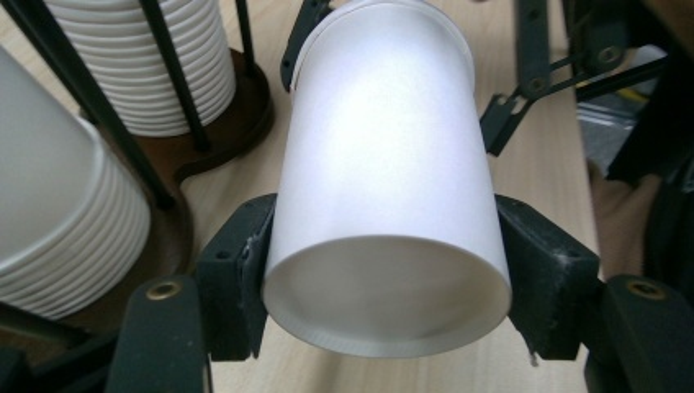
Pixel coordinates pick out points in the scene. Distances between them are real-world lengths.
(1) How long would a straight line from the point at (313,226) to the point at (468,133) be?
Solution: Just about 4.3 centimeters.
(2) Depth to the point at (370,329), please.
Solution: Maybe 8.4 centimeters.
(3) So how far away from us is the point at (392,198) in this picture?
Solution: I'd estimate 6.4 centimeters.
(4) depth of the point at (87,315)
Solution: 14.1 centimeters, roughly.
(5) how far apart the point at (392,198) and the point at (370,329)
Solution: Close to 3.7 centimeters.
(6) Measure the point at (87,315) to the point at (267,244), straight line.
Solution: Approximately 11.1 centimeters.
